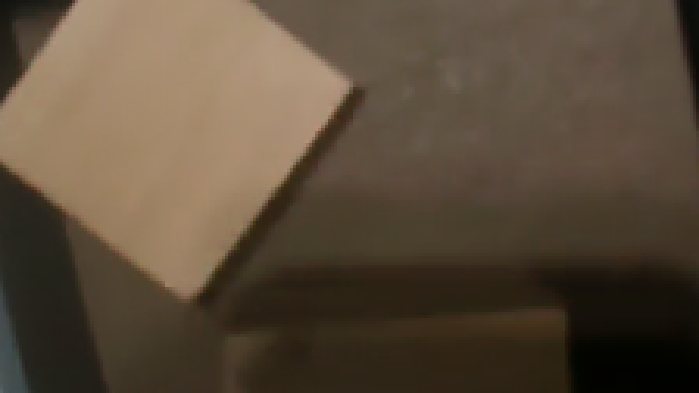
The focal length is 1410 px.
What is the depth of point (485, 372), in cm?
24.5
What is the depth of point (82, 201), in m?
0.25
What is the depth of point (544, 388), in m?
0.24
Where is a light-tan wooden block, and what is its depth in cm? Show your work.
Position in the image: (173, 101)
Edge pixels: (82, 221), (247, 1)
Size in the image = √((247 − 82)² + (221 − 1)²) = 275 px
True size ≈ 4.9 cm
Distance from the camera = focal length × true size / size in the image = 1410 × 4.9 / 275 = 25.1 cm
